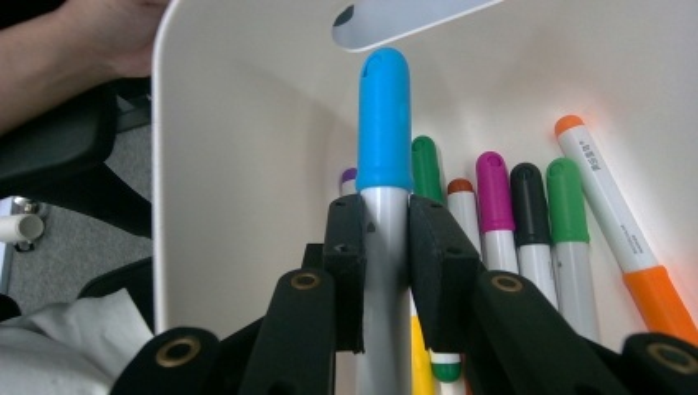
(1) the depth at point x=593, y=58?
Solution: 16.9 cm.
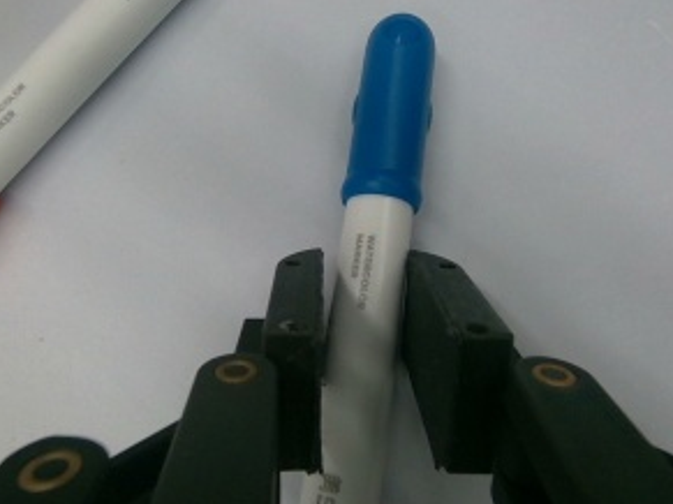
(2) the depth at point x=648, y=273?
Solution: 11.5 cm.
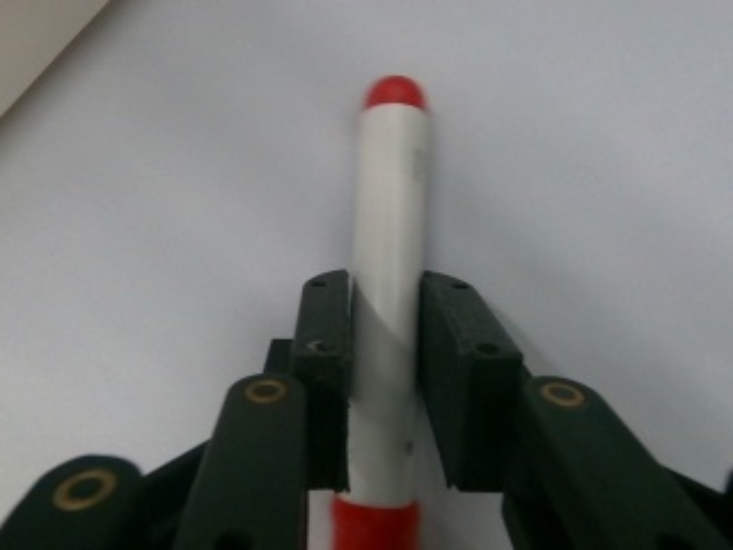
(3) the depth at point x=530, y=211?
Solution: 11.8 cm.
